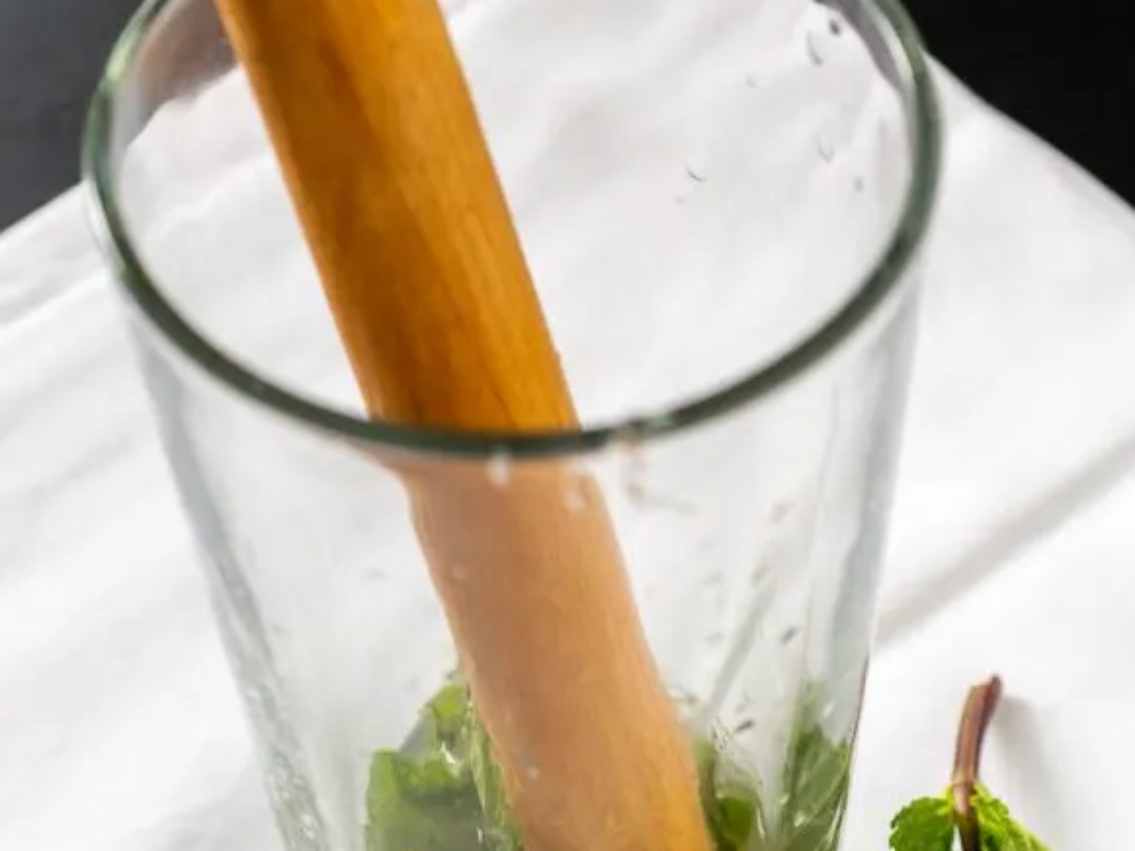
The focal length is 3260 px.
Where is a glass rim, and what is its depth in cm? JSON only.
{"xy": [544, 440], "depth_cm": 30.1}
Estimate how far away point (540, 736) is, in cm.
35.0
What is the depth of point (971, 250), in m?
0.474
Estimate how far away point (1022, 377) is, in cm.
46.1
